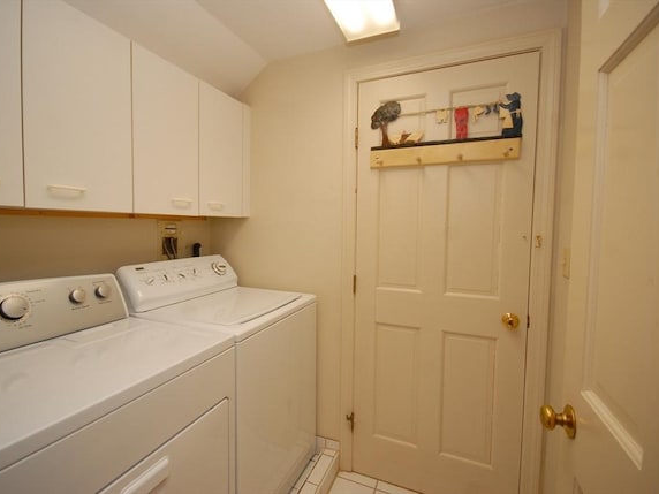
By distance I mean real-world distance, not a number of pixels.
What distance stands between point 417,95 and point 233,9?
97cm

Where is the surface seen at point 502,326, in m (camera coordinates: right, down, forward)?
(0.81, 0.37, 1.47)

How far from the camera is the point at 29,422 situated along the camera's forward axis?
0.55 metres

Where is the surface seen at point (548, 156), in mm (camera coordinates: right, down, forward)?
(942, -393, 1363)

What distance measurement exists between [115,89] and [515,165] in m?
1.69

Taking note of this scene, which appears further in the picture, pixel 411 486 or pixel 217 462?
pixel 411 486

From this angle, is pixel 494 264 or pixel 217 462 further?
pixel 494 264

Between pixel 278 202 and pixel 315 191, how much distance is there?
0.25m

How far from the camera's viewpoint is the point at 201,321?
116 cm

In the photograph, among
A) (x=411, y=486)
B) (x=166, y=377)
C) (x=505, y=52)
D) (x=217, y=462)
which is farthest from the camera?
(x=411, y=486)

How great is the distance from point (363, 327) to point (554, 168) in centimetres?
116

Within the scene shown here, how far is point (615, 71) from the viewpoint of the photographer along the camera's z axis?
2.02 ft

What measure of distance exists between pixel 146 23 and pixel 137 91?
38 cm

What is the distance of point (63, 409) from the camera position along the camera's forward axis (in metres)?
0.59

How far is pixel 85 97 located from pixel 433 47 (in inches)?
59.5

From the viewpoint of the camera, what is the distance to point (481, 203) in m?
1.48

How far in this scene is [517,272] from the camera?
1.44m

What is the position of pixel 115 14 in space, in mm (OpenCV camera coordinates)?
(-881, -957, 1205)

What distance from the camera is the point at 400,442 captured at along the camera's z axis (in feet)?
5.48

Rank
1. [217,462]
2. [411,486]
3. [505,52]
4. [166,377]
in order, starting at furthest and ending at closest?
[411,486] → [505,52] → [217,462] → [166,377]

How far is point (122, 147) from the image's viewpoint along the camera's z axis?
1142mm

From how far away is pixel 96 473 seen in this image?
62cm
